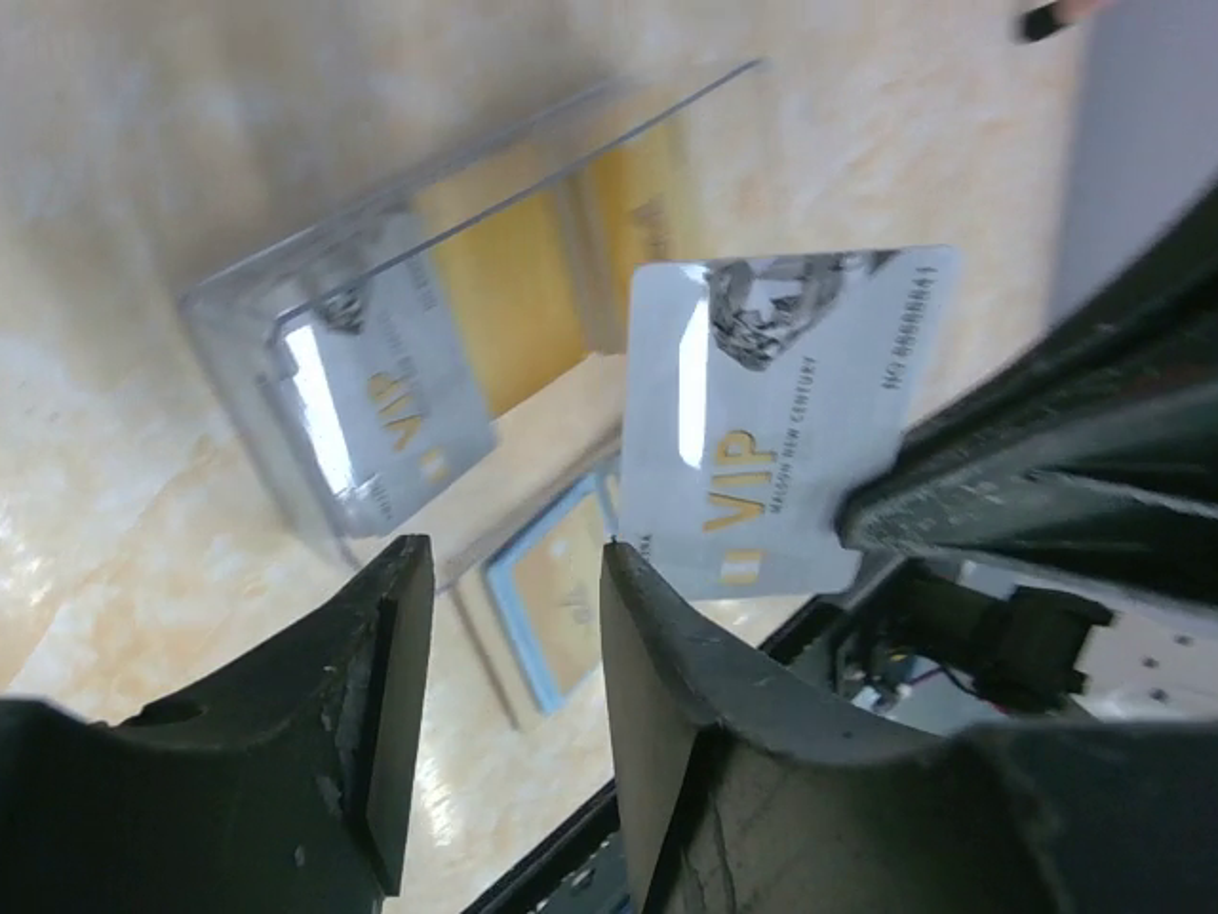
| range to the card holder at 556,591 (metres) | 0.360 |
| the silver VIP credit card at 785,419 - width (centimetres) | 5.5 |
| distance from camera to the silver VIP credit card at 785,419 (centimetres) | 15.7 |
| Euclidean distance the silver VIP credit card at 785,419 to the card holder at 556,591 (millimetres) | 216 |
